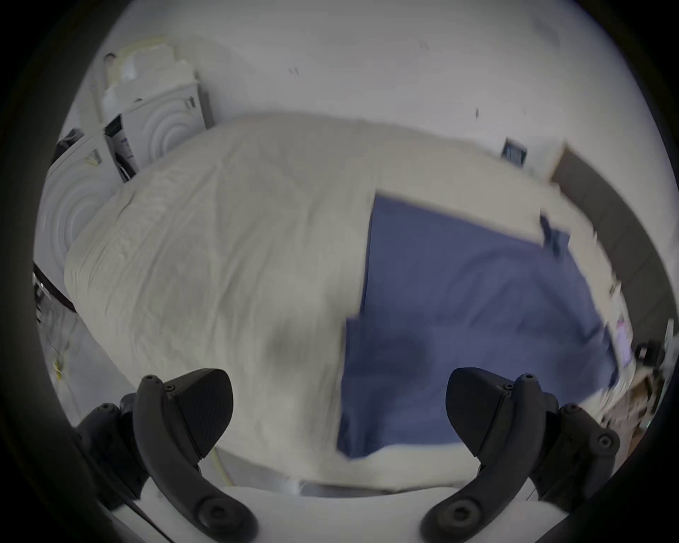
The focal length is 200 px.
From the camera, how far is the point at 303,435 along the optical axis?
0.487ft

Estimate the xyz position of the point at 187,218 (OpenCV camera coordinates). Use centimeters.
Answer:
(-29.7, -10.5, 30.9)

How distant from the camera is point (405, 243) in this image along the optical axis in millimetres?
299

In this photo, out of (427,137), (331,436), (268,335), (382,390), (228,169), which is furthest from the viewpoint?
(427,137)

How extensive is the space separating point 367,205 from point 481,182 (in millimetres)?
456

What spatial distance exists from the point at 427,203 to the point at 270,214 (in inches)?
12.04

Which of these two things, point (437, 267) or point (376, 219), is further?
point (376, 219)

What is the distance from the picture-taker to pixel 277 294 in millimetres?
235

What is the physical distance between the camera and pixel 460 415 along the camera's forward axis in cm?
6.1

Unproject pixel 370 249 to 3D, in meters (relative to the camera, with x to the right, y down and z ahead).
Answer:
(0.044, -0.033, 0.286)

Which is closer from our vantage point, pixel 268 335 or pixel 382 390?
pixel 382 390

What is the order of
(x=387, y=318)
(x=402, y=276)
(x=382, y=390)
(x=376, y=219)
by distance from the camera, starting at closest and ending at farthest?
(x=382, y=390), (x=387, y=318), (x=402, y=276), (x=376, y=219)

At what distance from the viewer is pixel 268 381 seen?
176 mm

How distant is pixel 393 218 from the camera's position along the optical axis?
0.329m

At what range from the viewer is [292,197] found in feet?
1.141

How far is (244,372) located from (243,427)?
60mm

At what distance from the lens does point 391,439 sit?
147 mm

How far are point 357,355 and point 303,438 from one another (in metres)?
0.103

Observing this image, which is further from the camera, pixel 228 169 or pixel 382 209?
pixel 228 169

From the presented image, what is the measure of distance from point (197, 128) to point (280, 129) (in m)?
0.691

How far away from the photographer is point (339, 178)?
39.7 cm

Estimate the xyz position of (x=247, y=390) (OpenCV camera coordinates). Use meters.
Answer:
(-0.095, 0.121, 0.168)

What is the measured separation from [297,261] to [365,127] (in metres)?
0.803
